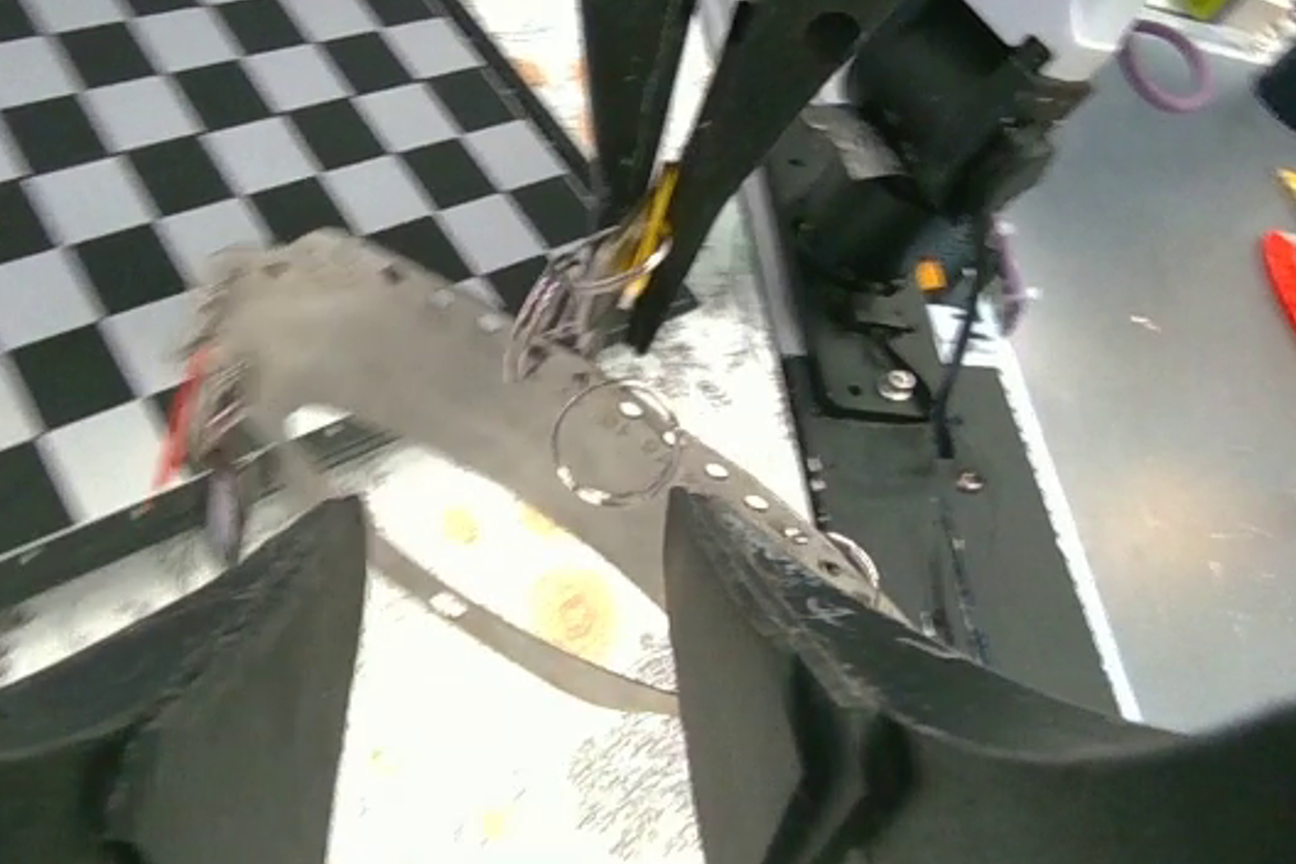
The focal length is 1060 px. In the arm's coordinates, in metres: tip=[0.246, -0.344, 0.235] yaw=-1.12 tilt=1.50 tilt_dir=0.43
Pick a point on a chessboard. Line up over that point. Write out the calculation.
Chessboard: pixel (57, 92)
Spot straight below the gripper: (336, 851)
Gap right in the image ≈ -0.145 m
Gap up in the image ≈ 0.274 m
Image right, in the arm's axes = (cos(yaw), sin(yaw)) = (cos(-1.12), sin(-1.12)) = (0.436, -0.900)
Image up, in the arm's axes = (-sin(yaw), cos(yaw)) = (0.900, 0.436)
Move = gap right * image right + gap up * image up = -0.145 * (0.436, -0.900) + 0.274 * (0.900, 0.436) = (0.183, 0.250) m
New position = tip + move = (0.246, -0.344) + (0.183, 0.250) = (0.429, -0.094) m
Distance to move = sqrt(0.183^2 + 0.250^2) = 0.310 m
Lined up before the move (within 0.02 m)? 0.310 >= 0.02, so no
